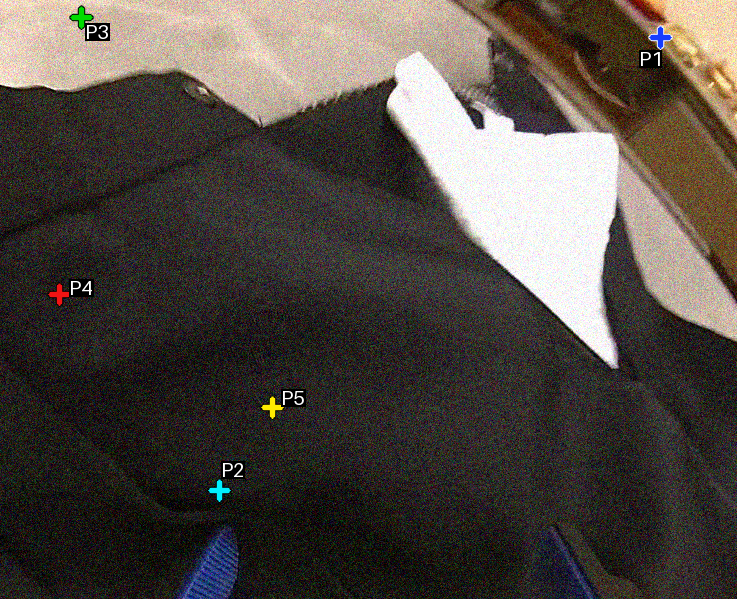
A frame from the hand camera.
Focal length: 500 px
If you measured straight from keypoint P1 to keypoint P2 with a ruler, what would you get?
Approx. 59.7 inches.
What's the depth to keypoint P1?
Approx. 43.3 inches.
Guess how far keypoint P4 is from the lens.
Approx. 4.6 inches.
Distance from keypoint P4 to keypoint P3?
Approx. 8.6 inches.
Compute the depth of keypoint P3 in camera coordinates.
Approx. 9.0 inches.
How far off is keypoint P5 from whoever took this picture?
Approx. 4.9 inches.
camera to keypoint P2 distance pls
Approx. 4.5 inches.
